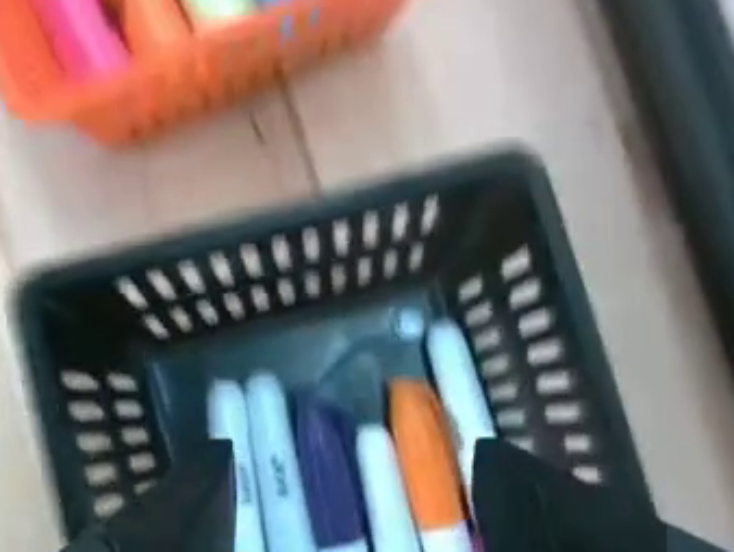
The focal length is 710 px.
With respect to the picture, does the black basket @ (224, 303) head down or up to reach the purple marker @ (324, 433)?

down

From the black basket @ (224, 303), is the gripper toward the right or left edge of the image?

right

